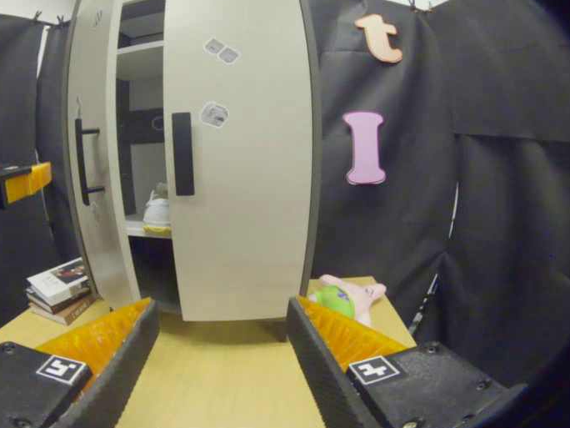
Depth estimate for the spot at (387, 313), please.

The z-distance from the camera to the spot at (387, 313) is 31.6 inches.

Depth estimate for the wooden table at pixel (216, 393), please.

The z-distance from the camera to the wooden table at pixel (216, 393) is 16.6 inches.

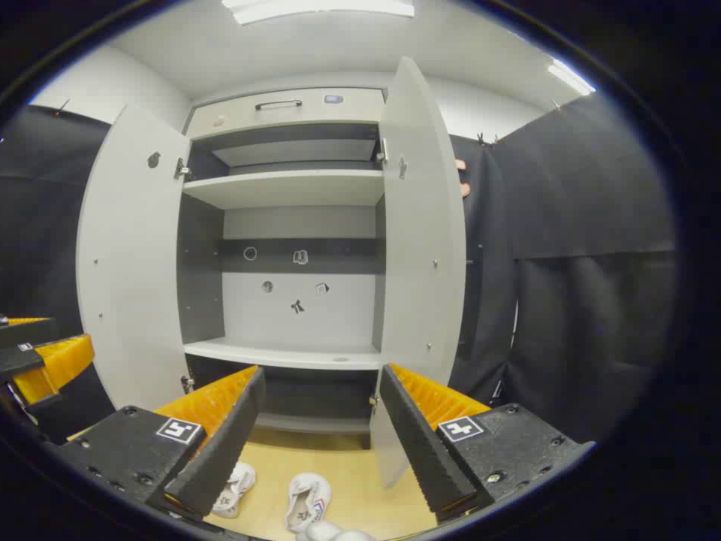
Depth estimate for the spot at (401, 254), please.

The z-distance from the camera to the spot at (401, 254) is 15.0 inches.

Depth estimate for the cabinet at pixel (292, 188), please.

The z-distance from the camera to the cabinet at pixel (292, 188) is 21.3 inches.

